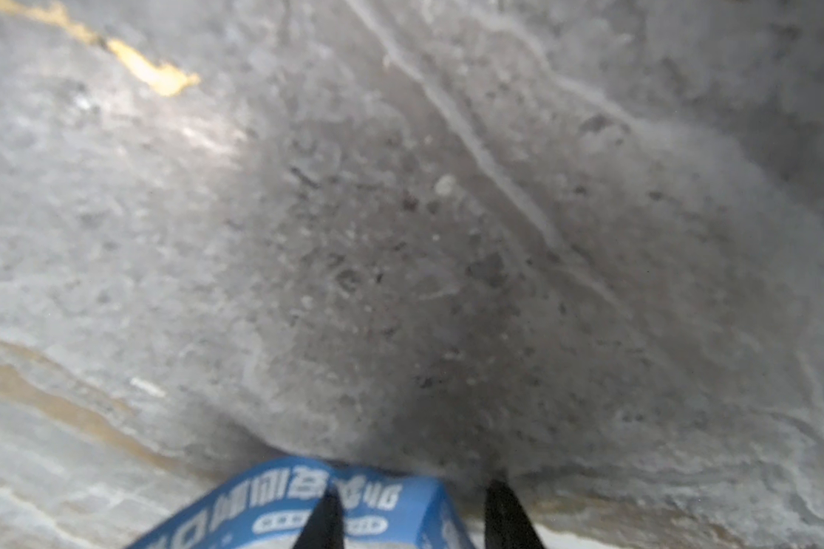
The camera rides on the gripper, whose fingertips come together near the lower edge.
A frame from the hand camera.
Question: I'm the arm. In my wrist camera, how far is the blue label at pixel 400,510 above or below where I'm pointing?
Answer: 0.4 inches up.

